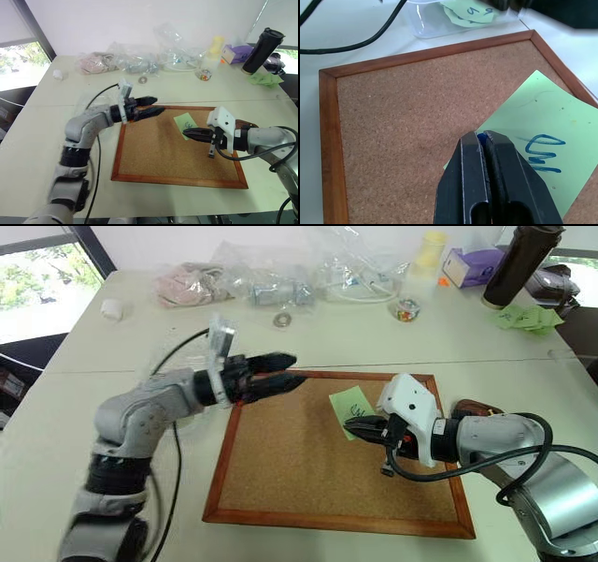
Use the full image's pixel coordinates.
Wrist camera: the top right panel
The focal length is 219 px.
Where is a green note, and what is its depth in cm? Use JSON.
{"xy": [549, 145], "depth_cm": 10.4}
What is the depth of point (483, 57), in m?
0.290
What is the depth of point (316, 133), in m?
0.220
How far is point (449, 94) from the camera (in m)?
0.251
